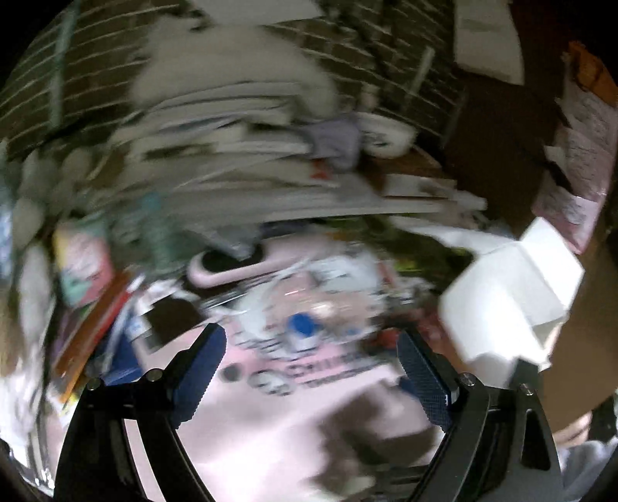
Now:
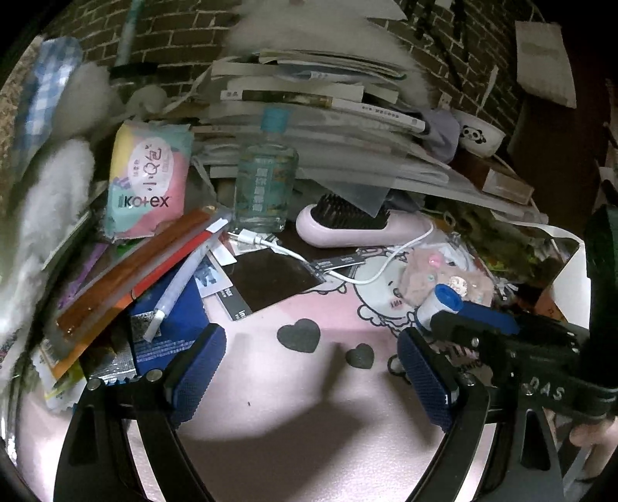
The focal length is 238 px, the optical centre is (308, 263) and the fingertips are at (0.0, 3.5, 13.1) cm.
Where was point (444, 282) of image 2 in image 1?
[303, 311]
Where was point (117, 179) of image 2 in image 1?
[64, 269]
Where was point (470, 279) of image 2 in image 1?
[343, 300]
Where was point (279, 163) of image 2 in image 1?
[168, 228]
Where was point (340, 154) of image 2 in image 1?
[219, 201]
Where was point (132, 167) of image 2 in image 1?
[71, 258]
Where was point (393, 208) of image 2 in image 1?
[278, 234]
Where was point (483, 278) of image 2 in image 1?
[363, 295]
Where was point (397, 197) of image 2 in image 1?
[283, 224]
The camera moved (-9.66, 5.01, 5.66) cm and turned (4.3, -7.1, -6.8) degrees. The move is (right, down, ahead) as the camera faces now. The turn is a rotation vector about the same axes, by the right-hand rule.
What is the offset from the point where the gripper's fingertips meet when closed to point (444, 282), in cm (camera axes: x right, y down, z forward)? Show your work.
Same point in image 1: (303, 311)
Lens distortion: too large to triangulate
Depth by eye ≈ 18.4 cm
Right of the camera ≈ 11.9 cm
Down from the camera ≈ 1.7 cm
From the fingertips = (right, down, depth) - fingertips = (11.9, 1.7, 18.4) - (0.0, 3.5, 13.1) = (11.9, -1.8, 5.3) cm
Between the fingers? no
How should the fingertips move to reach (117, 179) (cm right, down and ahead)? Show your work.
Same point in image 1: (64, 269)
Lens distortion: too large to triangulate
Depth by eye ≈ 12.3 cm
Right of the camera ≈ -13.9 cm
Down from the camera ≈ -6.1 cm
From the fingertips = (right, down, depth) - fingertips = (-13.9, -6.1, 12.3) - (0.0, 3.5, 13.1) = (-13.9, -9.6, -0.8) cm
Between the fingers? no
